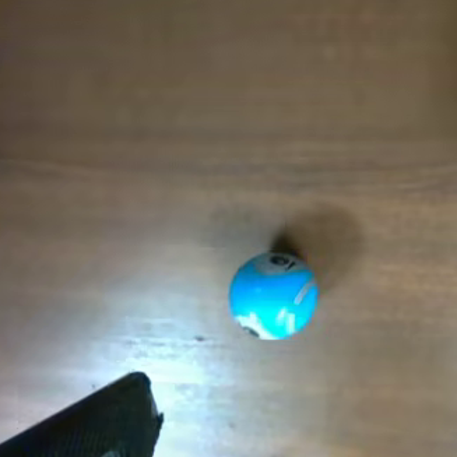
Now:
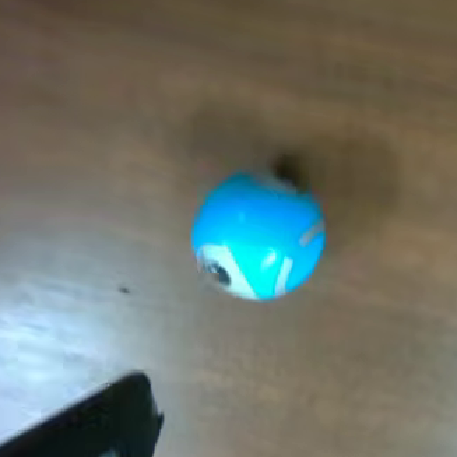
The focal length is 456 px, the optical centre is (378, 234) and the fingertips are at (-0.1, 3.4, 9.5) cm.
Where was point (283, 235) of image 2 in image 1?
[284, 300]
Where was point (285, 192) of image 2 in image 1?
[279, 272]
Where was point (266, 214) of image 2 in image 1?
[270, 289]
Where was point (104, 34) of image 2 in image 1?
[137, 176]
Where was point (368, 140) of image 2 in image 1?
[332, 210]
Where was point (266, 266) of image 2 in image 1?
[278, 321]
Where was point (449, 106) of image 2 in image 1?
[384, 175]
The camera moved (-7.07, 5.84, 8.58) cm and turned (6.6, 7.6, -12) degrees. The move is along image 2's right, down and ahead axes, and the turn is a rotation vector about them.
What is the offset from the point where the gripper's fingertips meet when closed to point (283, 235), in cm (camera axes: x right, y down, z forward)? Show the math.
Match in image 1: (284, 300)
Lens distortion: small
Without the rotation = (284, 300) rotated by (-6.6, -7.6, 12) degrees = (198, 329)
Parallax in y = 329 - 235 = 94 px
Pixels from centre = 329 - 234 = 95 px
Depth = (focal length * move down - pixels from centre * move ahead) / parallax = (456 * 5.84 - 95 * 8.58) / 94 = (2663.04 - 815.1) / 94 = 1847.94 / 94 = 19.7 cm
Right of the camera = (x - centre x) * depth / focal length = (283 - 378) * 19.7 / 456 = -4.1 cm
Down from the camera = (y - centre y) * depth / focal length = (235 - 234) * 19.7 / 456 = 0.0 cm
From the fingertips = (right, down, depth) - fingertips = (-4.1, 0.0, 19.7) - (-0.1, 3.4, 9.5) = (-4.0, -3.4, 10.2) cm
Is that point where the fingertips would close? no
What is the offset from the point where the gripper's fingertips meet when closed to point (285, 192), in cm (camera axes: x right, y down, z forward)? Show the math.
Match in image 1: (279, 272)
Lens distortion: small
Without the rotation = (279, 272) rotated by (-6.6, -7.6, 12) degrees = (200, 299)
Parallax in y = 299 - 192 = 107 px
Pixels from centre = 299 - 234 = 65 px
Depth = (focal length * move down - pixels from centre * move ahead) / parallax = (456 * 5.84 - 65 * 8.58) / 107 = (2663.04 - 557.7) / 107 = 2105.34 / 107 = 19.7 cm
Right of the camera = (x - centre x) * depth / focal length = (285 - 378) * 19.7 / 456 = -4.0 cm
Down from the camera = (y - centre y) * depth / focal length = (192 - 234) * 19.7 / 456 = -1.8 cm
From the fingertips = (right, down, depth) - fingertips = (-4.0, -1.8, 19.7) - (-0.1, 3.4, 9.5) = (-3.9, -5.2, 10.2) cm
Is that point where the fingertips would close? no
